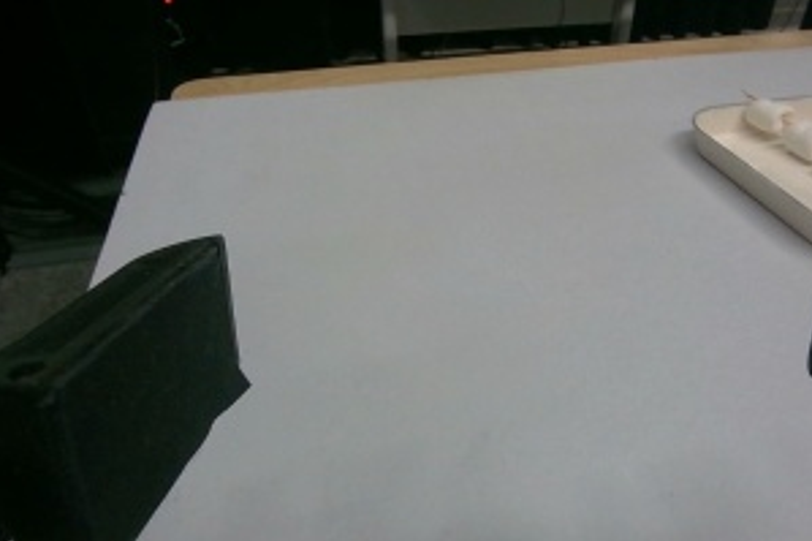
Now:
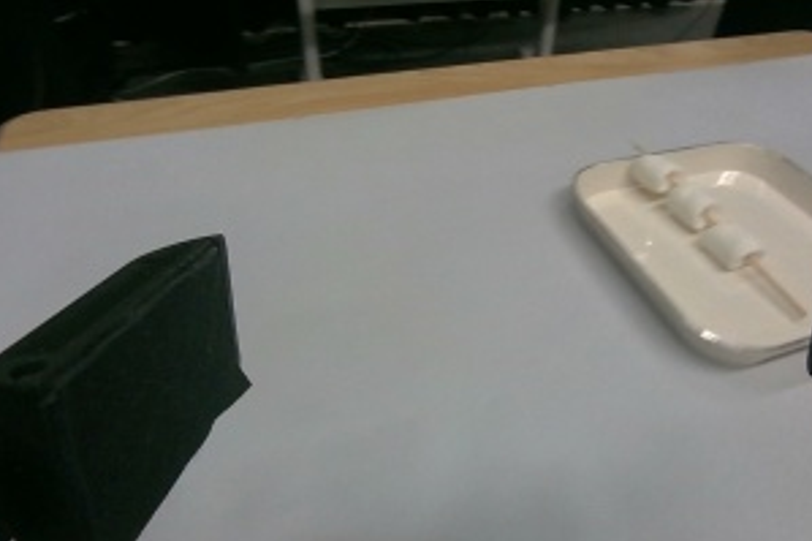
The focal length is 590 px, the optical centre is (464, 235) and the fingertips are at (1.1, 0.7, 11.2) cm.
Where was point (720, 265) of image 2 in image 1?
out of view
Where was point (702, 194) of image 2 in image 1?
out of view
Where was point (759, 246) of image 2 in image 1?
out of view
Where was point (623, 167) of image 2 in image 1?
[737, 112]
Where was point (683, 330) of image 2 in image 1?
out of view
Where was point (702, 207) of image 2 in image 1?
out of view
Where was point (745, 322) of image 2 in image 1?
out of view
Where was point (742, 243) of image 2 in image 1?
out of view
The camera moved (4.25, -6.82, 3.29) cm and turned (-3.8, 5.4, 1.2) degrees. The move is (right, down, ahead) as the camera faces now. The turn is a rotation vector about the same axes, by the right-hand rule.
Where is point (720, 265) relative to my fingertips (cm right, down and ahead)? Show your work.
Same point in image 1: out of view, so can't triangulate
Depth ≈ 31.1 cm
Right of the camera = (x - centre x) · depth / focal length = (720 - 464) · 31.1 / 590 = 13.5 cm
Down from the camera = (y - centre y) · depth / focal length = (265 - 235) · 31.1 / 590 = 1.6 cm
Offset = (right, down, depth) - fingertips = (13.5, 1.6, 31.1) - (1.1, 0.7, 11.2) = (12.4, 0.9, 19.9) cm
Is that point where the fingertips would close? no
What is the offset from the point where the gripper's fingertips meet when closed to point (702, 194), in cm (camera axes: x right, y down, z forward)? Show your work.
Same point in image 1: out of view, so can't triangulate
Depth ≈ 33.2 cm
Right of the camera = (x - centre x) · depth / focal length = (702 - 464) · 33.2 / 590 = 13.4 cm
Down from the camera = (y - centre y) · depth / focal length = (194 - 235) · 33.2 / 590 = -2.3 cm
Offset = (right, down, depth) - fingertips = (13.4, -2.3, 33.2) - (1.1, 0.7, 11.2) = (12.3, -3.0, 22.0) cm
Is that point where the fingertips would close? no
